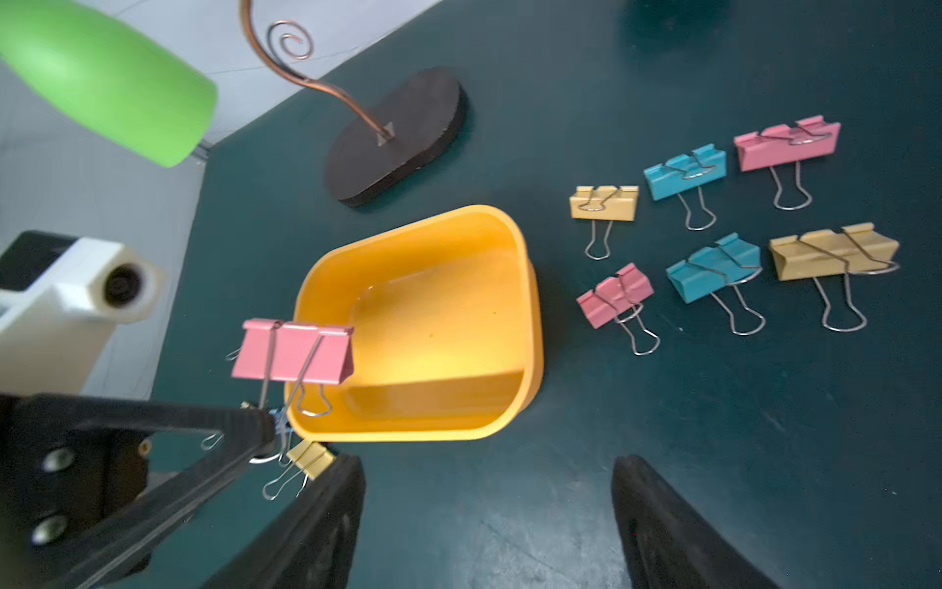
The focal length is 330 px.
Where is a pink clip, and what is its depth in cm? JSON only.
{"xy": [296, 336], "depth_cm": 15.8}
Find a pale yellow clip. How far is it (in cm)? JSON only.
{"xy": [799, 260], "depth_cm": 21.2}
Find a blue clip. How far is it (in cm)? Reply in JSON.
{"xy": [685, 178], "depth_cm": 23.9}
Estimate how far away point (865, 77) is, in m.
0.238
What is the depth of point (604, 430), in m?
0.248
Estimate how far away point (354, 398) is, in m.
0.352
